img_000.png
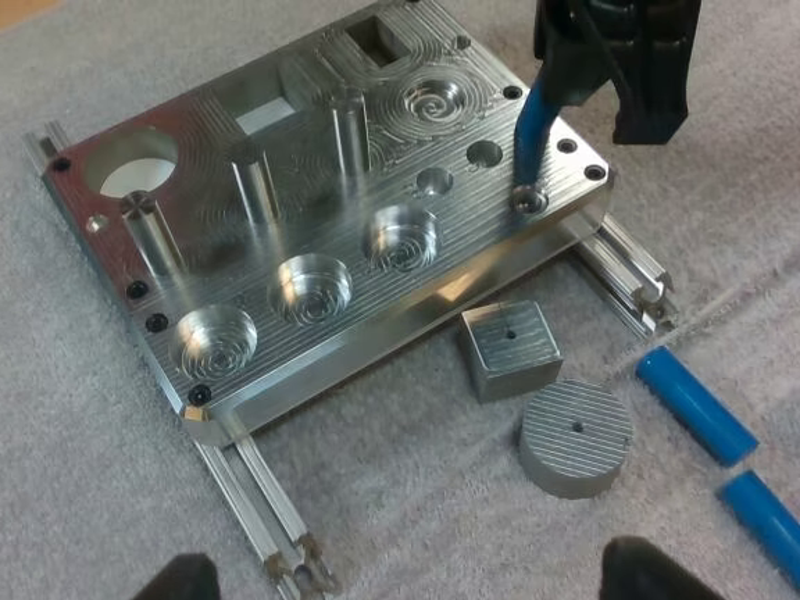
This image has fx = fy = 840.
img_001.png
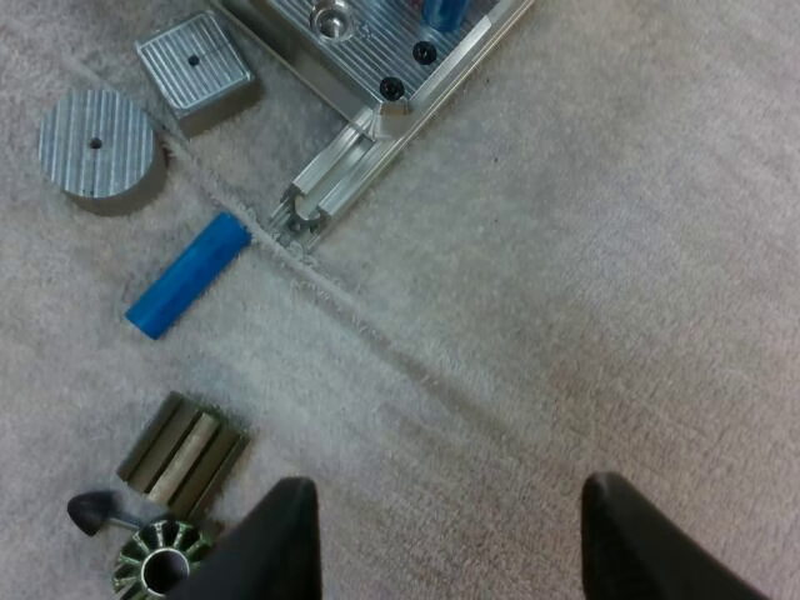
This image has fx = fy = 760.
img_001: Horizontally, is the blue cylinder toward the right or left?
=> Left.
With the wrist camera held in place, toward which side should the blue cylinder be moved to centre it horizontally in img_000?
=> Left.
